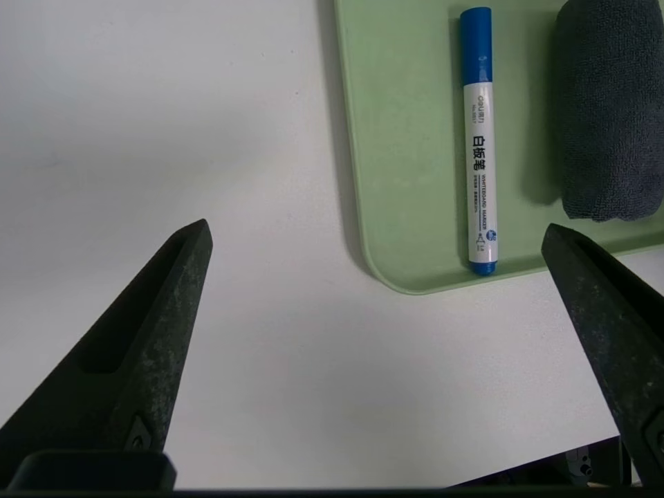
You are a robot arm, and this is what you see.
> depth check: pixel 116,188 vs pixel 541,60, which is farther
pixel 541,60
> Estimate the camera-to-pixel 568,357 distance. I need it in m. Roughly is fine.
approx. 0.30m
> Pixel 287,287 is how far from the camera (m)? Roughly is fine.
approx. 0.25m
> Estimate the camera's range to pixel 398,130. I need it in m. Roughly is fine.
approx. 0.25m
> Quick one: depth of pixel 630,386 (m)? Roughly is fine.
approx. 0.09m
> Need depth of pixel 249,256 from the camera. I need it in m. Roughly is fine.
approx. 0.24m
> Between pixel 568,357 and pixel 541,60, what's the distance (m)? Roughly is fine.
approx. 0.19m
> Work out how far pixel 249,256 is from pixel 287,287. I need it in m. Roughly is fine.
approx. 0.03m
